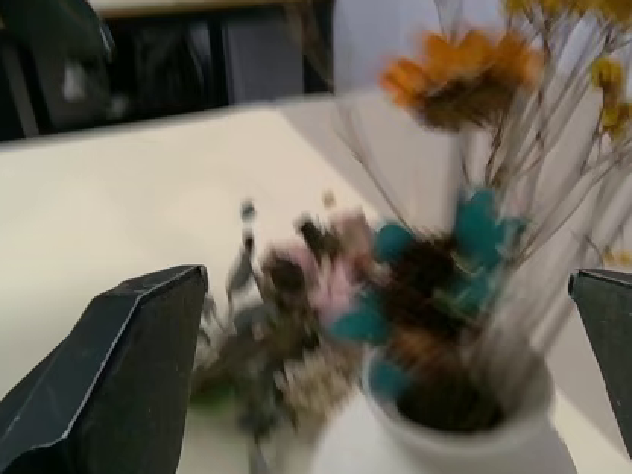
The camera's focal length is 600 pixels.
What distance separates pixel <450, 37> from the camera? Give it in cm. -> 13.4 centimeters
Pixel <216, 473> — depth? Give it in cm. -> 29.5 centimeters
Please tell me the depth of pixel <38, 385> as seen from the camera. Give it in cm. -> 6.5 centimeters
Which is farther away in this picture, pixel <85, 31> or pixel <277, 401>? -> pixel <277, 401>
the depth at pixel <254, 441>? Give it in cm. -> 30.5 centimeters
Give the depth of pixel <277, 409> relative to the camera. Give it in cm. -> 31.1 centimeters
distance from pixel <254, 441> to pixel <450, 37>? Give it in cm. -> 23.5 centimeters
